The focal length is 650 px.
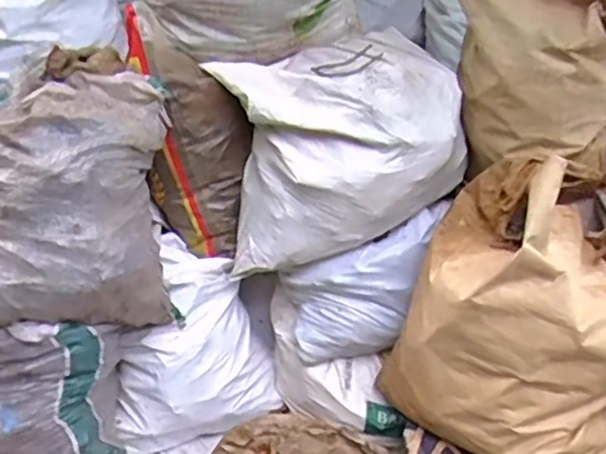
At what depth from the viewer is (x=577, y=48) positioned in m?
0.884

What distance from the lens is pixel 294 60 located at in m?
1.067

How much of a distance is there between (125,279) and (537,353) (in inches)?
22.42

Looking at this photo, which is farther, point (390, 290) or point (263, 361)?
point (263, 361)

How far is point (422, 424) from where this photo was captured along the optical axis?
0.980 metres

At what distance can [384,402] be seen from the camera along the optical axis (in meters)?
1.095

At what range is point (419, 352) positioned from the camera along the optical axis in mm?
920

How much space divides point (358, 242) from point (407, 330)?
167 mm

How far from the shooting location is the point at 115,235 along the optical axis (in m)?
0.922

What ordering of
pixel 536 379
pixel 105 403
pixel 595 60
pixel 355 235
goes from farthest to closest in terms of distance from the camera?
pixel 105 403 → pixel 355 235 → pixel 595 60 → pixel 536 379

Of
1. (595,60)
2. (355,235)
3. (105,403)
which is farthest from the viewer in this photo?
(105,403)

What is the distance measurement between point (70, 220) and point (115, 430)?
44.1 centimetres

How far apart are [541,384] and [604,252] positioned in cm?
20.5

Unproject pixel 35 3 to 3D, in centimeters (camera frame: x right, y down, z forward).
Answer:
(-40.2, -33.5, 96.8)

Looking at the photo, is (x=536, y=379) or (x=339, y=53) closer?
(x=536, y=379)

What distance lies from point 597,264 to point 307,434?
51.1cm

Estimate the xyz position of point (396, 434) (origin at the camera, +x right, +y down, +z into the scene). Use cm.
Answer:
(15.6, 34.7, 108.7)

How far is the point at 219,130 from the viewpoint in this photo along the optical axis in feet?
3.478

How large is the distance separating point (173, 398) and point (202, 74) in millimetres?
540

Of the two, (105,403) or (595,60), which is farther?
(105,403)

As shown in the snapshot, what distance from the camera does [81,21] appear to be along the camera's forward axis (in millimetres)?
1018

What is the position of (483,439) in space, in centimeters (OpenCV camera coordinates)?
(24.7, 29.0, 88.8)

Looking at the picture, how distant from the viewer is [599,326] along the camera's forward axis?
78.2cm
